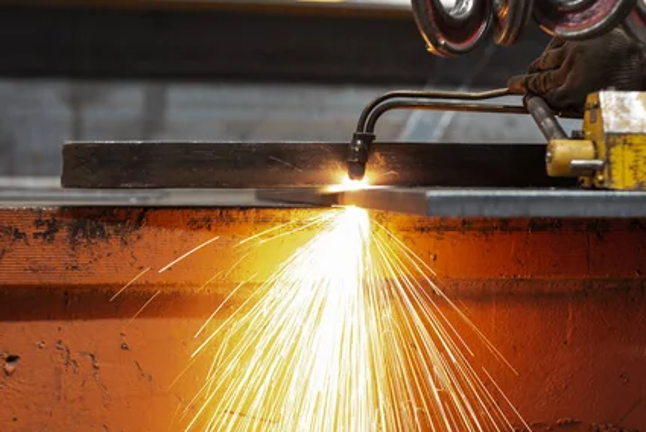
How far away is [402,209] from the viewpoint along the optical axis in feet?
3.53

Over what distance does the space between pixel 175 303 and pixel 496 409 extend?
670mm

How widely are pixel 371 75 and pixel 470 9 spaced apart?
2252 mm

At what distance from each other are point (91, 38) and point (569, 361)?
8.56 feet

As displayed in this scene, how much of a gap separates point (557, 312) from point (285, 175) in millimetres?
622

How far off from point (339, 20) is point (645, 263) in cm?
226

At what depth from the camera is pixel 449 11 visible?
54.8 inches

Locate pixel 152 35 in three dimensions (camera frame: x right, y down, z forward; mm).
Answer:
(-747, -791, 3487)

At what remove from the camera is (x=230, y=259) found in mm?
1501

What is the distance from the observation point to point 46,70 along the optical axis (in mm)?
3457

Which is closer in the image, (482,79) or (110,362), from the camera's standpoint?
(110,362)

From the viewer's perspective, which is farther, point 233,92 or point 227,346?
point 233,92

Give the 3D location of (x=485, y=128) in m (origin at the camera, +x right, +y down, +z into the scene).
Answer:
(0.75, -0.40, 3.64)

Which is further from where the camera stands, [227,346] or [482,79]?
[482,79]

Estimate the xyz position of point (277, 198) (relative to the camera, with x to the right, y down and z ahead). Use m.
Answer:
(-0.13, -0.05, 2.20)

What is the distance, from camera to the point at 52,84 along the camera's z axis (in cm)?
347

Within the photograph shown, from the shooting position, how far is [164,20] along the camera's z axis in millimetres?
3488

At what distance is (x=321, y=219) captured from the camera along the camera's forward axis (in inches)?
60.6

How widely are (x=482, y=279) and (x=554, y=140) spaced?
0.43m

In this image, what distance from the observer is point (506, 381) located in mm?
1590

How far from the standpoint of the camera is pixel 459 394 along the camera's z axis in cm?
158
